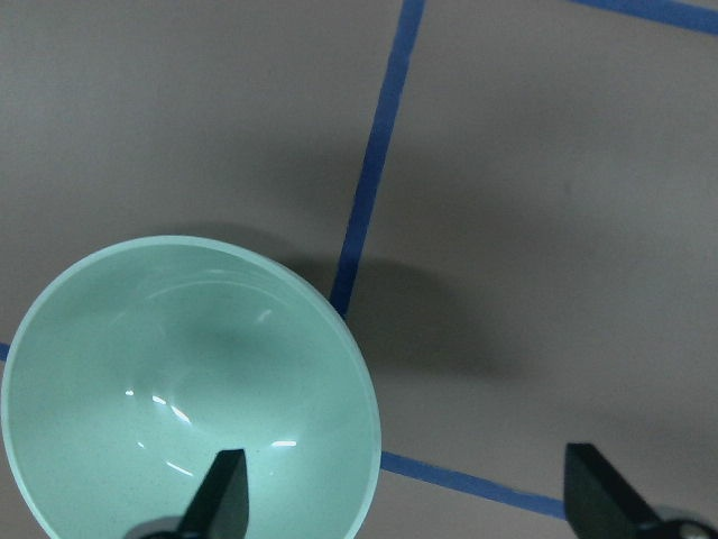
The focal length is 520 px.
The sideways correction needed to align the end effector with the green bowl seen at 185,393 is 0.10m left.
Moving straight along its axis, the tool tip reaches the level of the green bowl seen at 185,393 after 0.09m.
